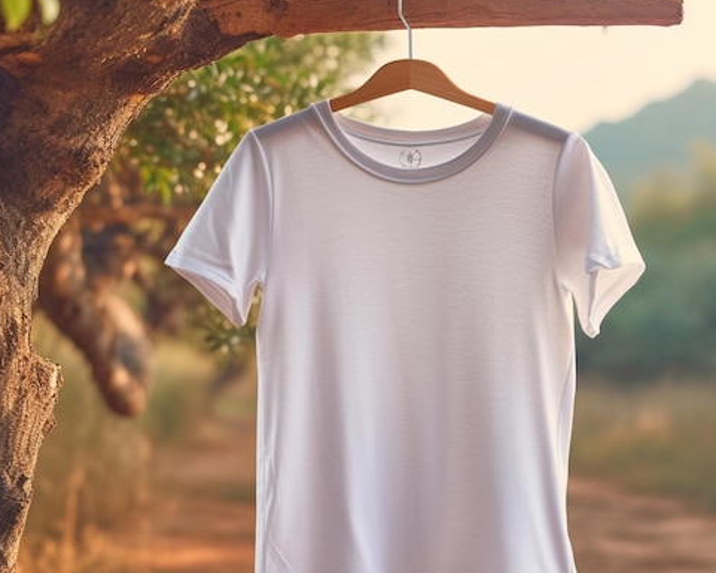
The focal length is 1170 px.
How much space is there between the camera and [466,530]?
6.74 ft

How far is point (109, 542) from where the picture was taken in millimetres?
6214

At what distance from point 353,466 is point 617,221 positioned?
63cm

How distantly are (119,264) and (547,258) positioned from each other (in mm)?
3383

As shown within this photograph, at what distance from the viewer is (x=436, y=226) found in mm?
2071

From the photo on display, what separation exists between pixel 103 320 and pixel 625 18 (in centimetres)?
331

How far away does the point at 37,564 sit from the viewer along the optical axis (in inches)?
192

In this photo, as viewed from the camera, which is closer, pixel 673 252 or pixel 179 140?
pixel 179 140

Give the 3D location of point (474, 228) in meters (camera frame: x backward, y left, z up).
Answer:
(-2.06, -0.21, 0.10)

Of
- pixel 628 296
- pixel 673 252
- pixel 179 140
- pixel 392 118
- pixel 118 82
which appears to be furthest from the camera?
pixel 673 252

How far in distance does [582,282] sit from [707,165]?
15194mm

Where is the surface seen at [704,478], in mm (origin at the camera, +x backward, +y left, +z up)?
(-8990, -2702, -1496)

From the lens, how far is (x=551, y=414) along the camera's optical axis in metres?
2.05

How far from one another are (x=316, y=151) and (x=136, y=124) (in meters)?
0.88

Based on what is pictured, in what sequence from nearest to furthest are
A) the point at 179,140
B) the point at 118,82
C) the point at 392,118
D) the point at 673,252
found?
the point at 118,82
the point at 179,140
the point at 392,118
the point at 673,252

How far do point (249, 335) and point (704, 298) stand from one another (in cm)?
916

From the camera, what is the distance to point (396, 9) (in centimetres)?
186

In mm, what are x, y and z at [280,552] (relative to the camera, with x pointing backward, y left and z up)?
(-2052, 136, -468)

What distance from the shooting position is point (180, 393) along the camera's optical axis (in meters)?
9.73

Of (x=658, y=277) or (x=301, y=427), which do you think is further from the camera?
(x=658, y=277)

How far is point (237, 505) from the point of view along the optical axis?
9372 millimetres

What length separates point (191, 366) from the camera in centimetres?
1069
